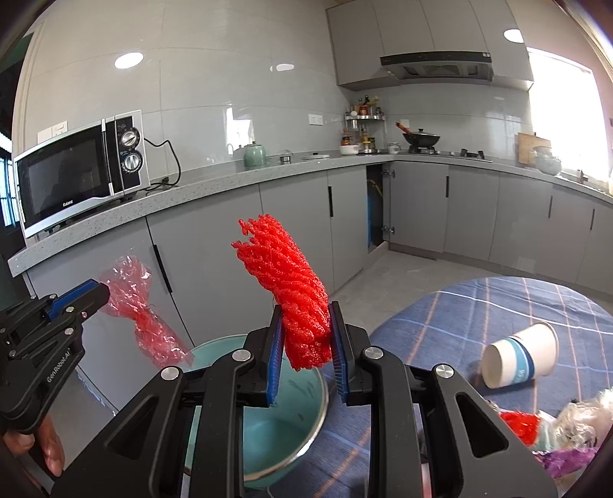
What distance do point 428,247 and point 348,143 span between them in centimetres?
115.0

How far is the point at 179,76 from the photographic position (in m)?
0.869

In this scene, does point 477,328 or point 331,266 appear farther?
point 331,266

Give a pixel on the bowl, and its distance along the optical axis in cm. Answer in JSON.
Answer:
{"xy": [268, 425], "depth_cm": 37.0}

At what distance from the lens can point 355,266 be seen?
144.8 centimetres

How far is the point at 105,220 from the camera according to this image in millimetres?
409

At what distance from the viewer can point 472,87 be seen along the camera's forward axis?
4.157ft

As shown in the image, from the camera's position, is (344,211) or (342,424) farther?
(344,211)

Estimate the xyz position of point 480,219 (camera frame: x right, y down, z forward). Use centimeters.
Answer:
(123.2, -22.0, 129.5)

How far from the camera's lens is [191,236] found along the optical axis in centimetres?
62.7

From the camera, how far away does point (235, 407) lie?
5.1 centimetres

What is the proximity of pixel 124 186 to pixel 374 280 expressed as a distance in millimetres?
1438

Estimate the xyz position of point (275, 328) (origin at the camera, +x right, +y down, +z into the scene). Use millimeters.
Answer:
(-11, 32, 92)

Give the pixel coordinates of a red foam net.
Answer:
(291, 284)

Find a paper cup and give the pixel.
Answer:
(517,360)

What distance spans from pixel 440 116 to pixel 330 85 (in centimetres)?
103.6

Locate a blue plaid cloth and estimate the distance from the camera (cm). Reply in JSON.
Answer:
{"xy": [479, 314], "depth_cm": 26.8}

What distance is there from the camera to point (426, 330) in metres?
0.265

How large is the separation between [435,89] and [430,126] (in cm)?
37.7

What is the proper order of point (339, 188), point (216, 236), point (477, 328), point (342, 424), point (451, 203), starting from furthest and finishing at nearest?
point (451, 203)
point (339, 188)
point (216, 236)
point (477, 328)
point (342, 424)

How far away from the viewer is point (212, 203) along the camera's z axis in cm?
65.6
